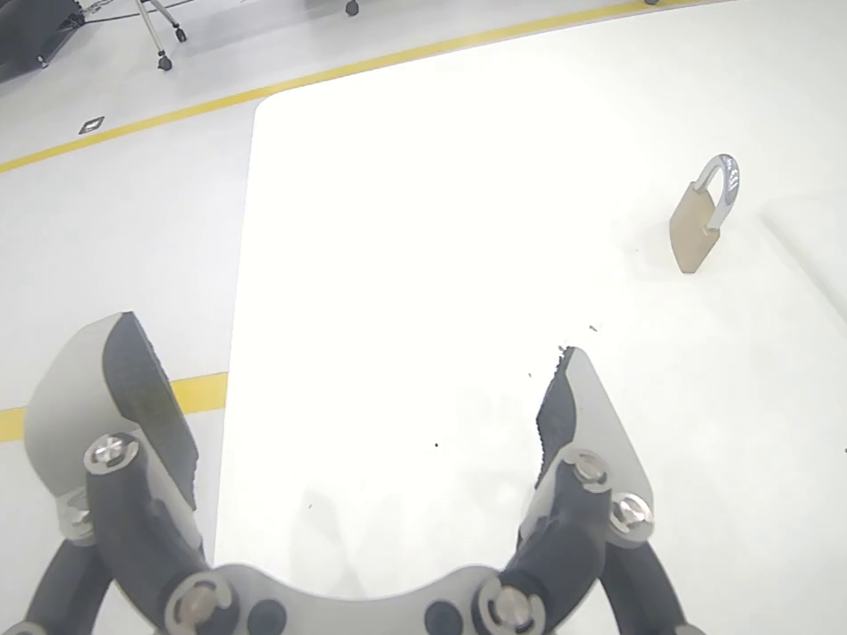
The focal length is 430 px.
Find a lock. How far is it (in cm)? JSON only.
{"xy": [695, 233], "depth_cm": 23.8}
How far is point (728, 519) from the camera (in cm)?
18.6
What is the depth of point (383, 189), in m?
0.347
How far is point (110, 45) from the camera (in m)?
2.748
